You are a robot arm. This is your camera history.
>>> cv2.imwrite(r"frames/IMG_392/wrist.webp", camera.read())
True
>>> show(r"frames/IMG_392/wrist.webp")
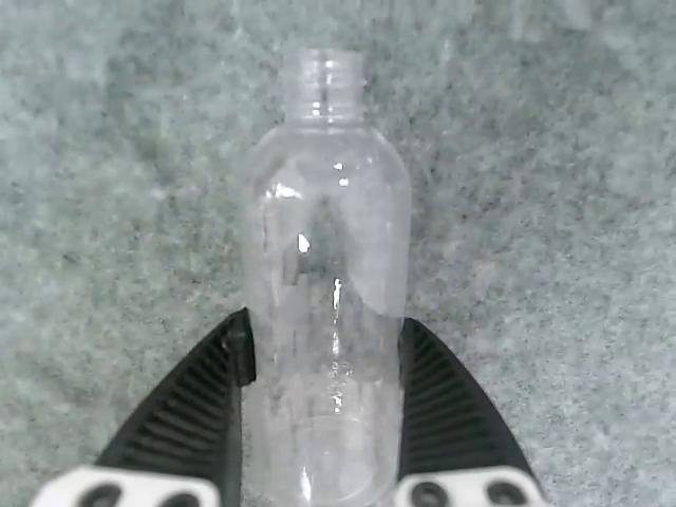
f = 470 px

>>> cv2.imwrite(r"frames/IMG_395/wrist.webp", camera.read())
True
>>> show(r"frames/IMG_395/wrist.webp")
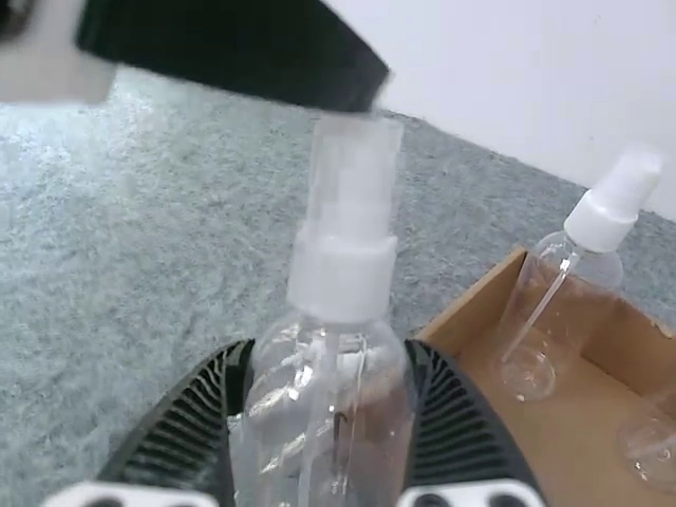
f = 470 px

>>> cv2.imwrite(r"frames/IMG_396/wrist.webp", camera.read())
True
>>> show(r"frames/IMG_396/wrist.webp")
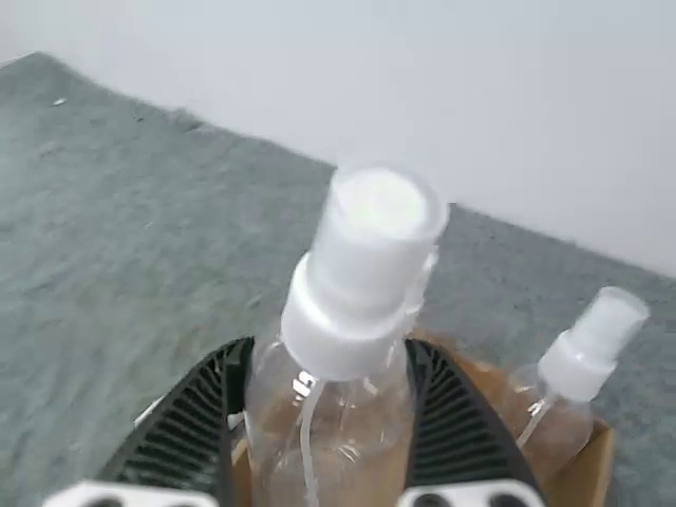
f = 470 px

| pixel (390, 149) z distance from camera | 479mm |
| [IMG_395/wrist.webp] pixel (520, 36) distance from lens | 440mm |
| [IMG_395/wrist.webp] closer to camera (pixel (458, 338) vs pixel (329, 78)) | pixel (329, 78) |
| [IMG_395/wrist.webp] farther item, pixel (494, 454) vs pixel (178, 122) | pixel (178, 122) |
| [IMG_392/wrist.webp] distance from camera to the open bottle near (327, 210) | 118mm |
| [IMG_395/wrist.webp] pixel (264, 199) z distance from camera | 416mm |
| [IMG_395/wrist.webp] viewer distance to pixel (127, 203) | 400mm |
